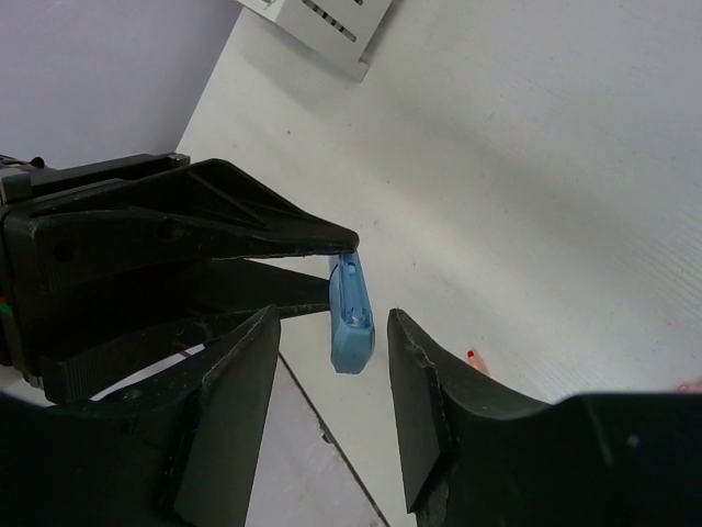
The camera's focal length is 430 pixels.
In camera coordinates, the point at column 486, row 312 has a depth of 37 cm.
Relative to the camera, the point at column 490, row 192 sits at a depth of 38 cm.
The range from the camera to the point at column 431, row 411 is 7 cm.
